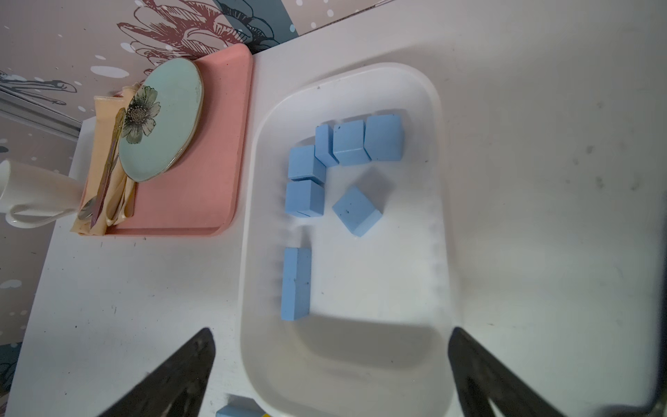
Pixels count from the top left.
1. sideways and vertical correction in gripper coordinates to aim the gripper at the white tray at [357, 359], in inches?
0.9 right, then 4.7 down
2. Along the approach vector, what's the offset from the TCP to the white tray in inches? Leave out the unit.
2.6
